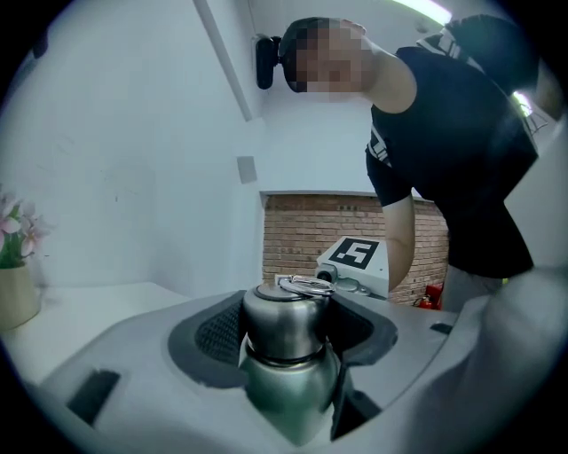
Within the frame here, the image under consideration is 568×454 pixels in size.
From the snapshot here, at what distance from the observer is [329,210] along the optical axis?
121.9 centimetres

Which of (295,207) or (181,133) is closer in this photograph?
(181,133)

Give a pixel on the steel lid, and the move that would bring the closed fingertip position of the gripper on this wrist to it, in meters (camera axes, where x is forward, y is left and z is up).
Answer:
(284, 317), offset (-0.046, 0.008, 0.005)

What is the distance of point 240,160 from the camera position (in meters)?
0.992

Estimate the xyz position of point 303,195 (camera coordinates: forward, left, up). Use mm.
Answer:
(1254, -181, 309)

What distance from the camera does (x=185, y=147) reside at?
48.4 centimetres

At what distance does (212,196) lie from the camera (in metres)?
0.734

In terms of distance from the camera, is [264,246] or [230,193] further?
[264,246]

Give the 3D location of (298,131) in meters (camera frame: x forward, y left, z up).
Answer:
(1.199, -0.148, 0.991)

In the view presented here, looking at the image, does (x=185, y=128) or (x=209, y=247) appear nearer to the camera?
(x=185, y=128)

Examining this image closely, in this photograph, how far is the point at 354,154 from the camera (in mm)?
1138

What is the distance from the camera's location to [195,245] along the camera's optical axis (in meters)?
0.605

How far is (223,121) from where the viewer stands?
72.6 centimetres

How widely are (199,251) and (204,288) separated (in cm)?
21.7

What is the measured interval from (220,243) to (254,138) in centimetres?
92.0

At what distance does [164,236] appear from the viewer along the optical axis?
1.389 ft

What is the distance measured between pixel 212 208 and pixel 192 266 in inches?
13.88

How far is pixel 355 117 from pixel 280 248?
1744 millimetres
